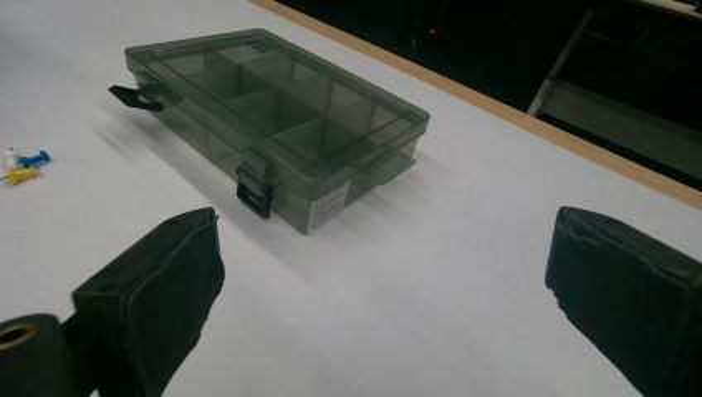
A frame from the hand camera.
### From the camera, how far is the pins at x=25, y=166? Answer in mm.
223 millimeters

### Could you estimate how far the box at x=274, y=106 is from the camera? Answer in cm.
27.5 centimeters

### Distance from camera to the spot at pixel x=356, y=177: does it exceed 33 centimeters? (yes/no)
no

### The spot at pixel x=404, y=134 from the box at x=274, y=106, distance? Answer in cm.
10.2 centimeters

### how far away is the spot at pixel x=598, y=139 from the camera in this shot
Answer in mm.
1624 millimeters

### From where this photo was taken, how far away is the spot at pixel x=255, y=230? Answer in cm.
22.2 centimeters

